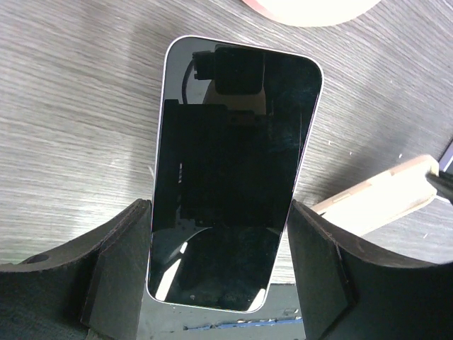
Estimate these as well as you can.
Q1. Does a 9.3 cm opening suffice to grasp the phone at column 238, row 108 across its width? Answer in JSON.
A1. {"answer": true}

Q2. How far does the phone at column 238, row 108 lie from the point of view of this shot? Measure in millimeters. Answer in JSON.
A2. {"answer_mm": 128}

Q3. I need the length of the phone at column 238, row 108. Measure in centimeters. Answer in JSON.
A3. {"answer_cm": 14.1}

